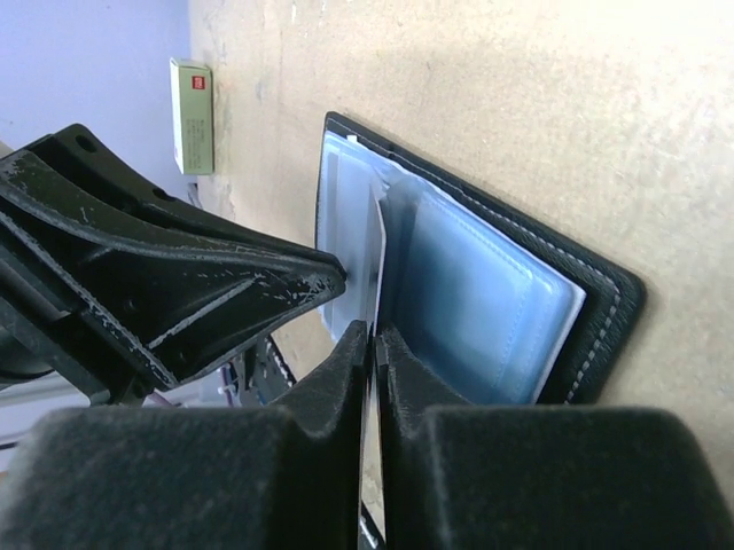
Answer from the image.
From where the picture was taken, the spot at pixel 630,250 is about 9.1 cm away.
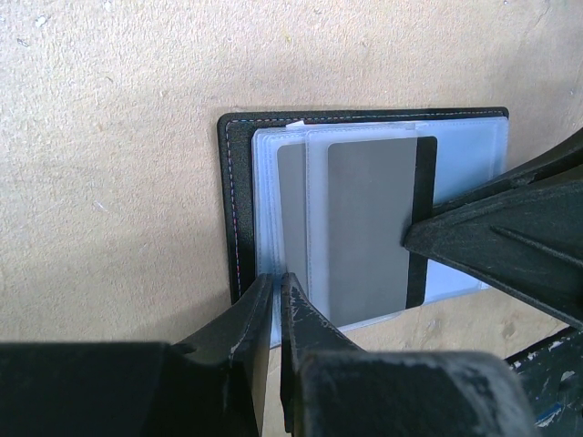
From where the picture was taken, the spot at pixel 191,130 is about 13.0 cm away.
